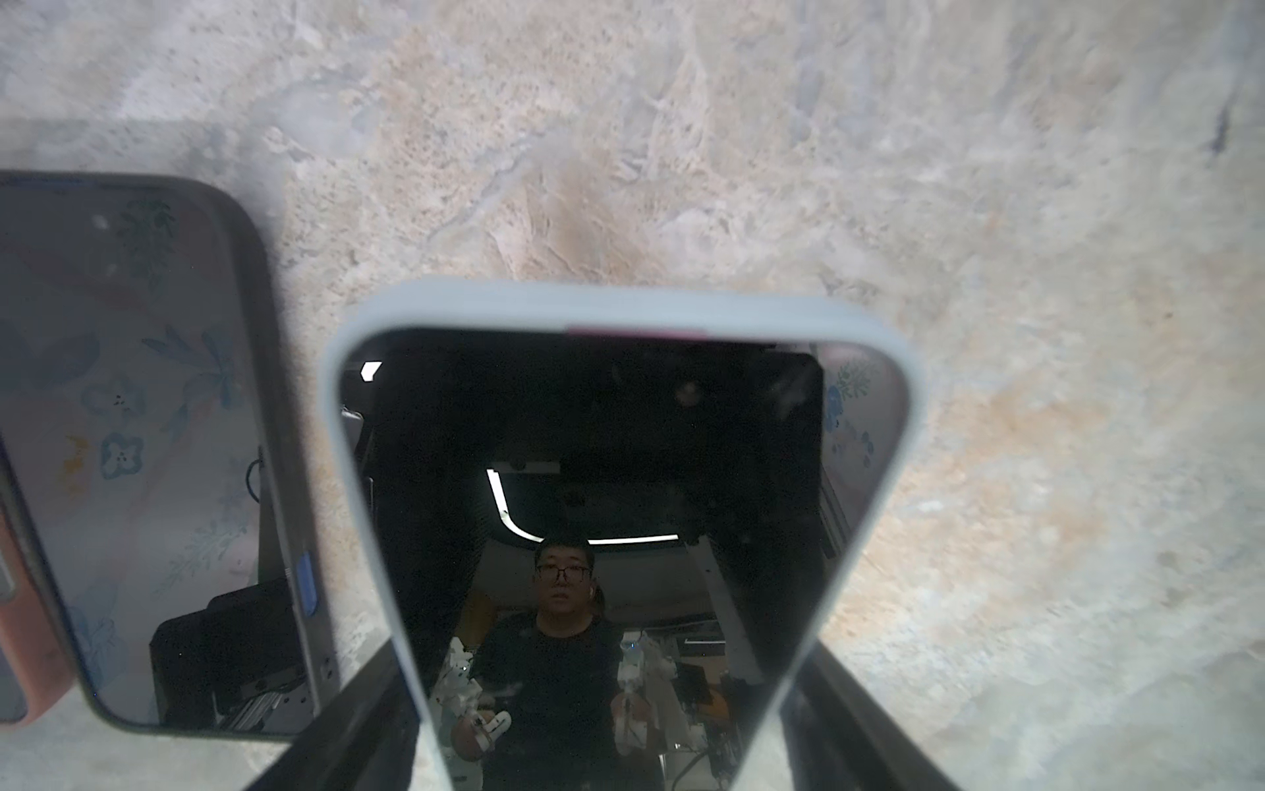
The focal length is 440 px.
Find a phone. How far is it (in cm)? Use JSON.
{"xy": [155, 501], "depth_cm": 11.5}
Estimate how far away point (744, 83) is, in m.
0.096
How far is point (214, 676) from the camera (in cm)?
13.3
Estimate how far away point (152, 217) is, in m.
0.095
